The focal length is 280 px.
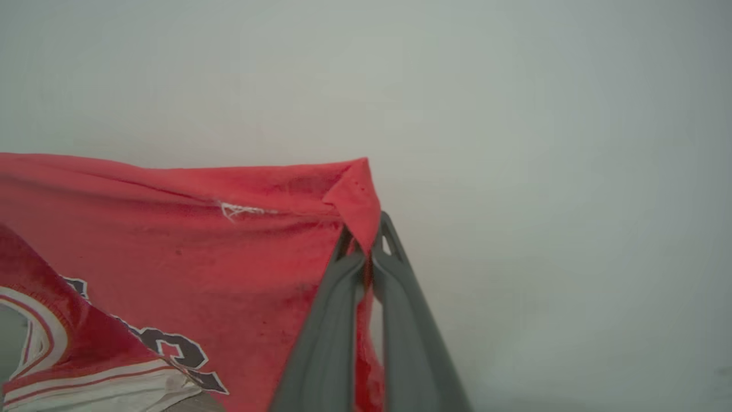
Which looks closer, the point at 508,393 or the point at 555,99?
the point at 555,99

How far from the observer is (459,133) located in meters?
0.217

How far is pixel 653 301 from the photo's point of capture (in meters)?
0.250

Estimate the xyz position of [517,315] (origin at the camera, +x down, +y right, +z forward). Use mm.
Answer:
(116, 158, 286)

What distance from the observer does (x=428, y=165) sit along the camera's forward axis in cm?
23.3

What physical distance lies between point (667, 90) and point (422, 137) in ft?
0.557

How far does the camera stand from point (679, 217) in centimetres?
21.3

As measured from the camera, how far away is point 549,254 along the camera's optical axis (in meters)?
0.248

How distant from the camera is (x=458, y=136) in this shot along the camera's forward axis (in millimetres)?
218

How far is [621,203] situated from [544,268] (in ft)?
0.268

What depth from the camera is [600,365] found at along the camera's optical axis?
0.295 meters

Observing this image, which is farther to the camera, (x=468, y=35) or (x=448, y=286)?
(x=448, y=286)

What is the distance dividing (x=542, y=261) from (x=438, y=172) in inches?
5.11

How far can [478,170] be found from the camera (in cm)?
22.6

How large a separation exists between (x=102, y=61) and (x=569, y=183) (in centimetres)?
41.9

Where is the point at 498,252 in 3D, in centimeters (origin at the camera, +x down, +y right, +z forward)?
(4.5, 12.3, 25.7)

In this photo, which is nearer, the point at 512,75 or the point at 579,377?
the point at 512,75

